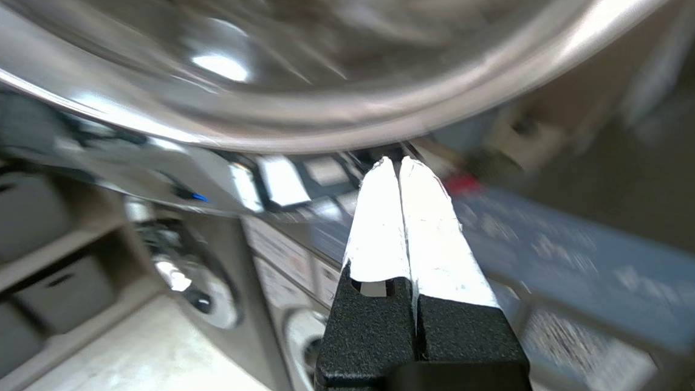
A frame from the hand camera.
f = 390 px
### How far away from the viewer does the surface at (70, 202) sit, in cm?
157.8 cm

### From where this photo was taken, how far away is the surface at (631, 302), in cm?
30.3 cm

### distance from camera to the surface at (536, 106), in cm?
26.1 cm

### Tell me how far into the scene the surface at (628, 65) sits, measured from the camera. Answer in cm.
22.0 cm

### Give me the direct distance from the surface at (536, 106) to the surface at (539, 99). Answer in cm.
0.5 cm

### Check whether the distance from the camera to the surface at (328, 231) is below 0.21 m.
nope

